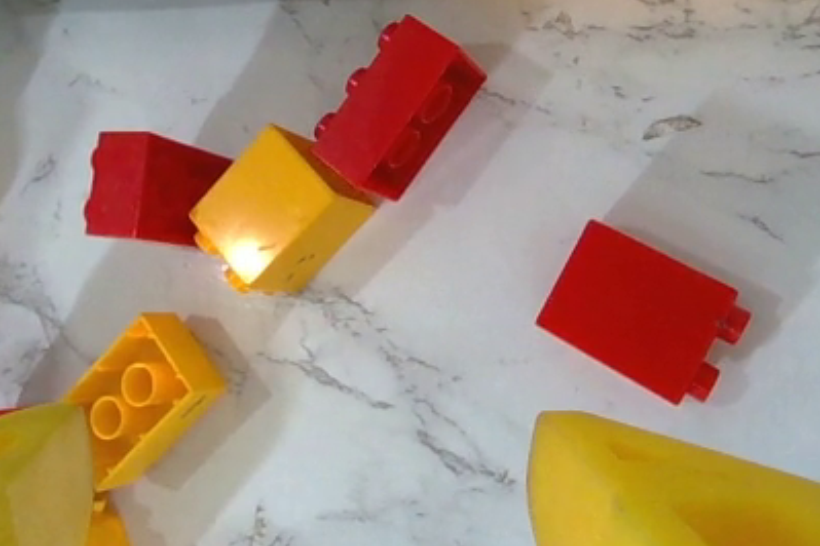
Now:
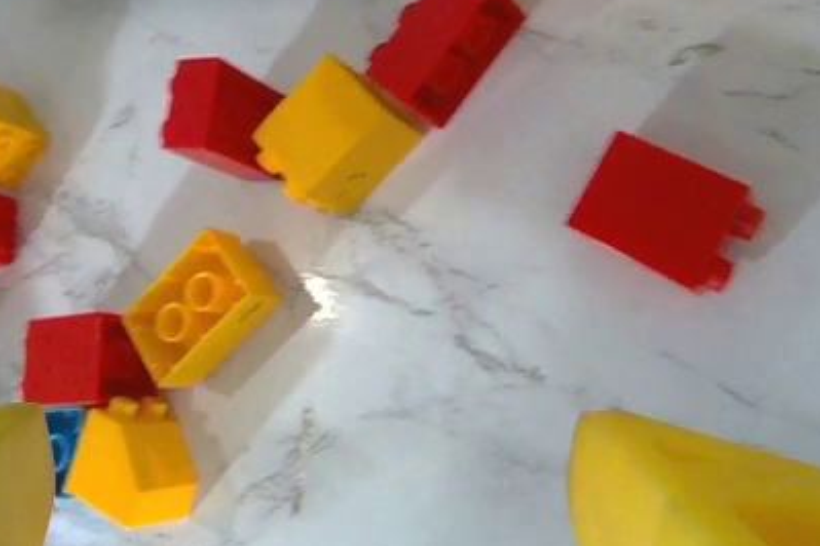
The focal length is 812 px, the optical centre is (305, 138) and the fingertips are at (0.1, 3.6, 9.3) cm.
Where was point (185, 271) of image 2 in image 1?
[120, 361]
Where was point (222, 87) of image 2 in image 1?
[153, 160]
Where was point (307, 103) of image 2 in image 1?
[248, 180]
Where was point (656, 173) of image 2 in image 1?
[632, 270]
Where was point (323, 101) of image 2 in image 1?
[266, 179]
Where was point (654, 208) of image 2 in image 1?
[632, 311]
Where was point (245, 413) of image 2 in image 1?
[192, 510]
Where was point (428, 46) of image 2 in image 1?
[381, 120]
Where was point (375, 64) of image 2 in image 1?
[323, 137]
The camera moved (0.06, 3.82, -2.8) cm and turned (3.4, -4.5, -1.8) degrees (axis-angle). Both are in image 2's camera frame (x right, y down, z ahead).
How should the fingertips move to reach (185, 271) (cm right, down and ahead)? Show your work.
Same point in image 1: (120, 361)
Lens distortion: small
Without the rotation = (120, 361) rotated by (-3.4, 4.5, 1.8) degrees = (176, 405)
Shift in y = 405 − 271 = 134 px
Pixels from centre = 405 − 138 = 267 px
Depth = (focal length × move down − pixels from centre × move ahead) ÷ shift = (812 × 3.82 − 267 × (-2.8)) ÷ 134 = (3101.84 − (-747.6)) ÷ 134 = 3849.44 ÷ 134 = 28.7 cm
Right of the camera = (x − centre x) × depth ÷ focal length = (185 − 305) × 28.7 ÷ 812 = -4.2 cm
Down from the camera = (y − centre y) × depth ÷ focal length = (271 − 138) × 28.7 ÷ 812 = 4.7 cm
Offset = (right, down, depth) − fingertips = (-4.2, 4.7, 28.7) − (0.1, 3.6, 9.3) = (-4.3, 1.1, 19.4) cm
Between the fingers? no
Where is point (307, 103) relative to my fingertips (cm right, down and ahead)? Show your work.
Same point in image 1: (248, 180)
Lens distortion: small
Without the rotation = (248, 180) rotated by (-3.4, 4.5, 1.8) degrees = (310, 228)
Shift in y = 228 − 103 = 125 px
Pixels from centre = 228 − 138 = 90 px
Depth = (focal length × move down − pixels from centre × move ahead) ÷ shift = (812 × 3.82 − 90 × (-2.8)) ÷ 125 = (3101.84 − (-252)) ÷ 125 = 3353.84 ÷ 125 = 26.8 cm
Right of the camera = (x − centre x) × depth ÷ focal length = (307 − 305) × 26.8 ÷ 812 = 0.1 cm
Down from the camera = (y − centre y) × depth ÷ focal length = (103 − 138) × 26.8 ÷ 812 = -1.2 cm
Offset = (right, down, depth) − fingertips = (0.1, -1.2, 26.8) − (0.1, 3.6, 9.3) = (0.0, -4.8, 17.5) cm
Between the fingers? no
